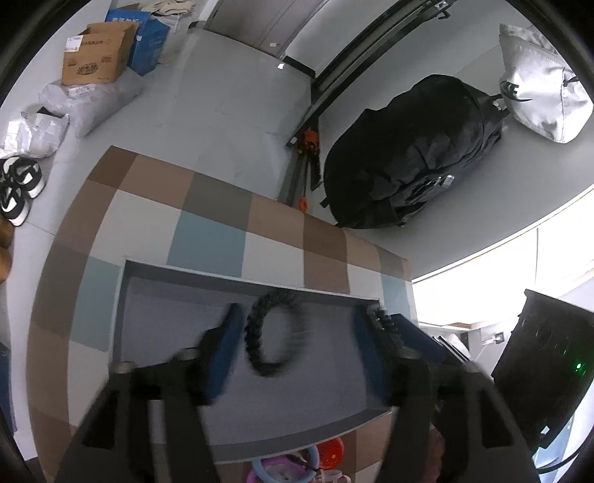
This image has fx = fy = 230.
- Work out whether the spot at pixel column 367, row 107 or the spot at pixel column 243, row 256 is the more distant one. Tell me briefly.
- That's the spot at pixel column 367, row 107.
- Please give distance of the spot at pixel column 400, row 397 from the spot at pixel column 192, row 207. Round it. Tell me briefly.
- Looks like 8 inches.
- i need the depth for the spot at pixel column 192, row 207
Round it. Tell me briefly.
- The depth is 7 inches.
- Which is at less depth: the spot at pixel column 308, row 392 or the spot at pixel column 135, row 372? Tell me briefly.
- The spot at pixel column 135, row 372 is in front.
